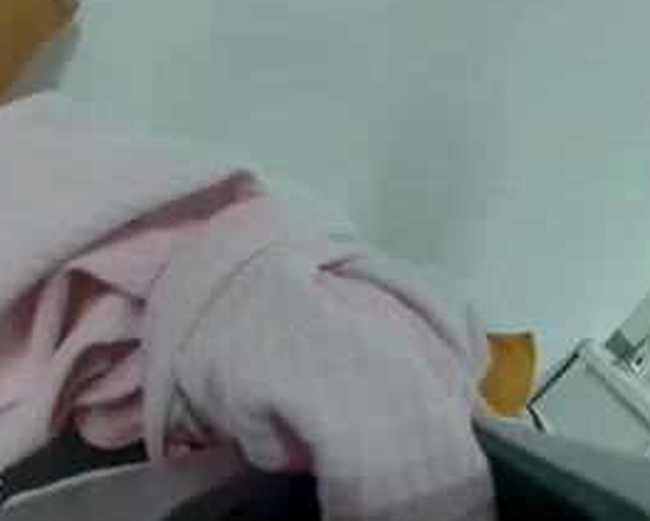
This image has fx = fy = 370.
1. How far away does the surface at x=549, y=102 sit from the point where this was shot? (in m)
0.50 m
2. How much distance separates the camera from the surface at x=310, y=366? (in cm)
9 cm
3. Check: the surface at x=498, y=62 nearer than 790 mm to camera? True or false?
True
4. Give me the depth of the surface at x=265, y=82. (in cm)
39 cm
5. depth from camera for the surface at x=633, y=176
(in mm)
675 mm
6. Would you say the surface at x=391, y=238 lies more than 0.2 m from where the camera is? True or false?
True
